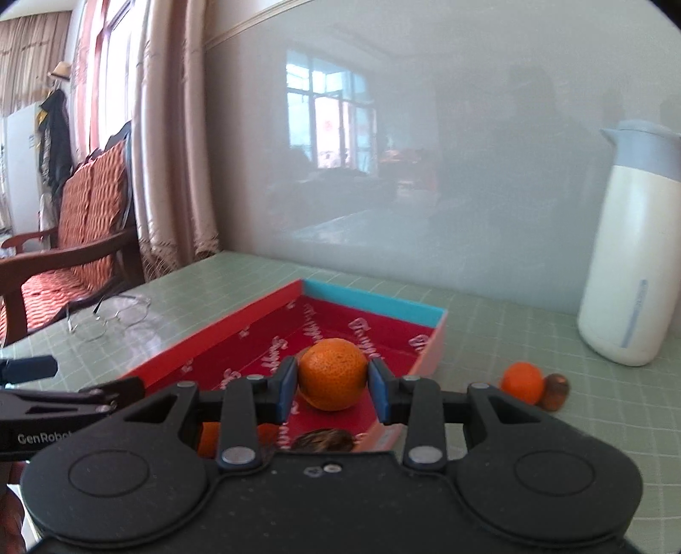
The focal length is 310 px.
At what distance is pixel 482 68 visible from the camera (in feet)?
1.067

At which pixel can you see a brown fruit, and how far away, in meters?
(556, 391), 0.202 meters

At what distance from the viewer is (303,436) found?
0.622ft

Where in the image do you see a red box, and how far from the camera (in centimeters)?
(238,333), 28.4 centimeters

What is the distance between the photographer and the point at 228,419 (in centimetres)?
7.0

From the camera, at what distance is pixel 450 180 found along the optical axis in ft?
1.367

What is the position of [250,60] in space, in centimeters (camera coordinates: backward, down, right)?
(-53.0, -48.6, -17.7)

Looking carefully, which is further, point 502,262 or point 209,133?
point 209,133

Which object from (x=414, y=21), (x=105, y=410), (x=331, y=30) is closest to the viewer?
(x=105, y=410)

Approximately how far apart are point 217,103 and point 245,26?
0.665 ft

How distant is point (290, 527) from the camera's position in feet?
0.129

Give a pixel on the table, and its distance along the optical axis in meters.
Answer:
(511, 324), 0.343 meters

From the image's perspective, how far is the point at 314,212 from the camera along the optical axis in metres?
0.571

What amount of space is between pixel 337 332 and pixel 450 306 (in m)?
0.159

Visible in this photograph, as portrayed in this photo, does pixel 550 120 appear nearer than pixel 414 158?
Yes

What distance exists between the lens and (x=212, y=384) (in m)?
0.261

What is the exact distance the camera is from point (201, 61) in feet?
1.739

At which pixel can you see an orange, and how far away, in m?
(333,373), 0.126 m

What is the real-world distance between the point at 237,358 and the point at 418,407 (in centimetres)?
23.7

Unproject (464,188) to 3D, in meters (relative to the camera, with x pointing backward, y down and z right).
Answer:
(-0.409, -0.143, 0.186)

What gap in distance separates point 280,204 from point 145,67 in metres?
0.477

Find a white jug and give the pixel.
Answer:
[630, 264]
